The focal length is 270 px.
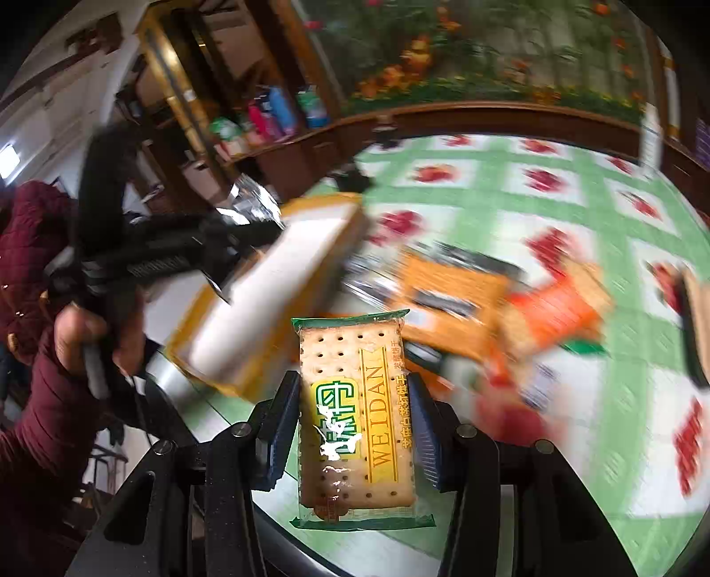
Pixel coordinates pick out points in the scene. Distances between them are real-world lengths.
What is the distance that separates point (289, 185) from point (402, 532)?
6.095 feet

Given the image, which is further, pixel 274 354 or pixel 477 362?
pixel 274 354

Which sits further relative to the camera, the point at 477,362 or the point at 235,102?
the point at 235,102

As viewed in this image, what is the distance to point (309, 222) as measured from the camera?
43.1 cm

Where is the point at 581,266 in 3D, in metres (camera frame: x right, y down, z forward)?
(0.201, -0.034, 0.173)

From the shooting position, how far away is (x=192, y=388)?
0.291 m

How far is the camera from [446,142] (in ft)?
1.791

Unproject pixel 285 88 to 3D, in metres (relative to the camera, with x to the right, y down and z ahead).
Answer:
(-0.391, -1.292, 1.204)

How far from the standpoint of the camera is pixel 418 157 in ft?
1.716

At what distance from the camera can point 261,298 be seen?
0.349m

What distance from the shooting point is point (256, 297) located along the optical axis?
35.5 cm

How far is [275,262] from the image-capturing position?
0.401 meters

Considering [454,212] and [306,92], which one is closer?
[454,212]

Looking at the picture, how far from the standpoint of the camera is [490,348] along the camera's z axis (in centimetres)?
19.1

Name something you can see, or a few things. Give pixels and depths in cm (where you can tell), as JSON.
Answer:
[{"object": "tray", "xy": [275, 302], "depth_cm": 33.1}, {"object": "maroon sleeve", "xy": [46, 421]}, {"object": "green-edged WEIDAN cracker pack", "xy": [355, 413], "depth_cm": 10.6}, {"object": "green fruit-print tablecloth", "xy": [577, 187]}, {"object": "silver packet", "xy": [249, 200], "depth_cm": 20.7}]

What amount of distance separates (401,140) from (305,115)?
107.7 cm

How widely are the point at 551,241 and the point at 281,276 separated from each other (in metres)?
0.357

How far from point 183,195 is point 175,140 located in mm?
1207
